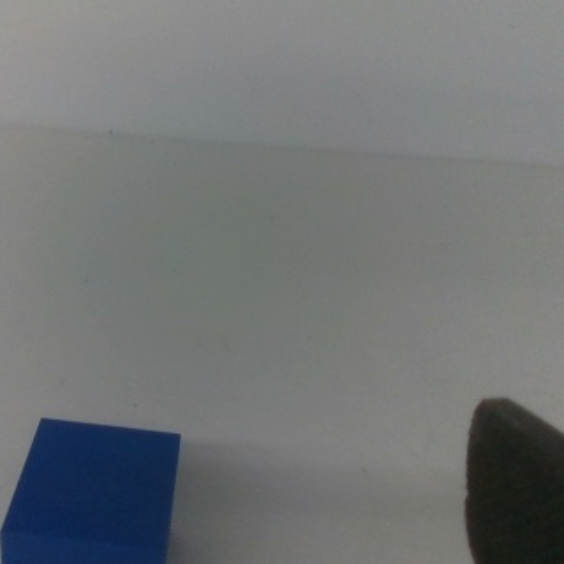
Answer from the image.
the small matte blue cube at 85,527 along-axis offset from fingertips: 101 mm
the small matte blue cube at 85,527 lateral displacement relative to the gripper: Left: 40 mm
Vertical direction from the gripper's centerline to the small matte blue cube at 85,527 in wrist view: Down
